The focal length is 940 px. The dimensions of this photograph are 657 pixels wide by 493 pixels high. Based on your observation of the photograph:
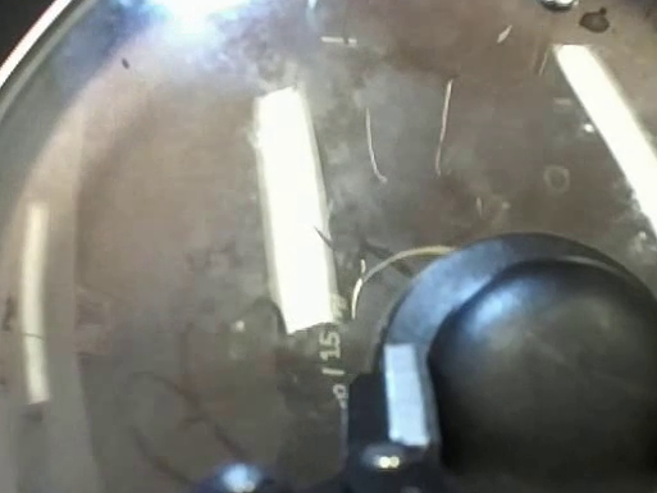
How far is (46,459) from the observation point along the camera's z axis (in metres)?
0.23

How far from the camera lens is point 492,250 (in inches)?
6.89

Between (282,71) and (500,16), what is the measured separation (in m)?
0.06

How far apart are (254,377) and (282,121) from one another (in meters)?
0.06

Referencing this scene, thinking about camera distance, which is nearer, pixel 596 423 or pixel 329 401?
pixel 596 423

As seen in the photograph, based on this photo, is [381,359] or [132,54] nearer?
[381,359]

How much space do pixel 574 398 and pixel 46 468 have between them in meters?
0.14

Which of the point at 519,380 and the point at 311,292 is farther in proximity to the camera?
the point at 311,292

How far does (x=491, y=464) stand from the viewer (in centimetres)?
15.6

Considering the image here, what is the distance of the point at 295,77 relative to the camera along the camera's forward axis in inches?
9.15

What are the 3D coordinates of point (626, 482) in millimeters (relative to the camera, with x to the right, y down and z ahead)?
(51, 40, 156)

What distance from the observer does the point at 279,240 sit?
228 millimetres

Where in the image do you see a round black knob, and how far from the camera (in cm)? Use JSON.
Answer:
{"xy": [559, 355], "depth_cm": 15.7}

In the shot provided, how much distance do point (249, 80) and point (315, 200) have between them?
1.33 inches

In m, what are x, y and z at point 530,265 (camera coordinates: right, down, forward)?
(0.036, 0.003, 0.167)

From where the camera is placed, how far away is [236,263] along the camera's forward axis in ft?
0.75

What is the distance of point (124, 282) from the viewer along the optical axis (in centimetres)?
23.1

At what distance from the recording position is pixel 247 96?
0.762 ft
